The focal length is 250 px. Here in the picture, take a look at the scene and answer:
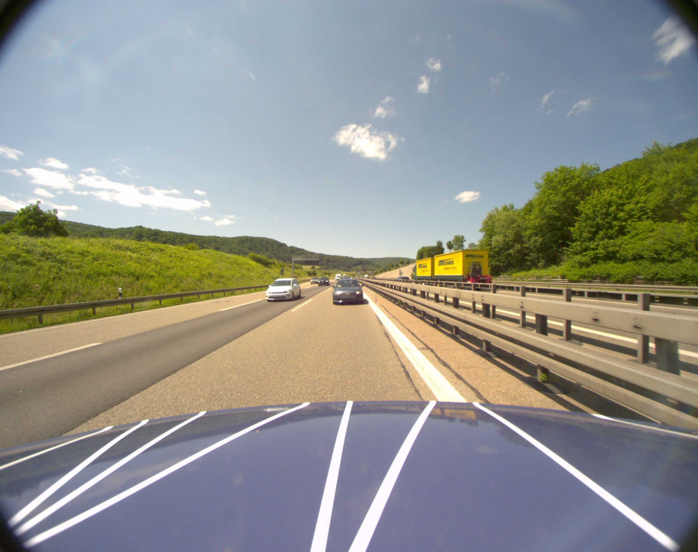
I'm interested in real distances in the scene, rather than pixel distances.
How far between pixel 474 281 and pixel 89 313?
2559cm

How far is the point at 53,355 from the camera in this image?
5.98 meters

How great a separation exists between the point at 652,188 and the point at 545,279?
11.0 m

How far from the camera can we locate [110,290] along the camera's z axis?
51.2ft

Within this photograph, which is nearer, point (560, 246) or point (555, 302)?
point (555, 302)

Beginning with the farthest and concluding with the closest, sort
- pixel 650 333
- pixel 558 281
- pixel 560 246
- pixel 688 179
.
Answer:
1. pixel 560 246
2. pixel 558 281
3. pixel 688 179
4. pixel 650 333

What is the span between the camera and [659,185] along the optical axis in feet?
65.3

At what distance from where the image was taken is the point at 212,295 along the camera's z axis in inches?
884

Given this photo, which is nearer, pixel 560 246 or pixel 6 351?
pixel 6 351

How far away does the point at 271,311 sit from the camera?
12.5 meters

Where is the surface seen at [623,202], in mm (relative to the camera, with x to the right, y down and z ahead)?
(24330, -6800, 21820)

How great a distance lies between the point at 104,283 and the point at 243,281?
19852 mm

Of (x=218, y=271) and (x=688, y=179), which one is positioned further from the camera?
(x=218, y=271)

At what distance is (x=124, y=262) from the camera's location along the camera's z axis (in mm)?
20390

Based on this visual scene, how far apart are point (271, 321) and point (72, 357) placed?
5133 mm

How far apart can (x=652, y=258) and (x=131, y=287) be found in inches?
1515

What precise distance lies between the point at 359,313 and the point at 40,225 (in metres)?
37.9

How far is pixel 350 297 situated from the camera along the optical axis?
1372cm

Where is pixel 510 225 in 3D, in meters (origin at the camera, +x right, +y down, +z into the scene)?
(22.04, -7.35, 33.80)

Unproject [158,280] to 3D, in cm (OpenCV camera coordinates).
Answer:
(-1581, 18, 2016)

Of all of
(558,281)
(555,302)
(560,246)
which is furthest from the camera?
(560,246)

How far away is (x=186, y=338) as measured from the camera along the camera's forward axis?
23.5 feet

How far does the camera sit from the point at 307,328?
801cm
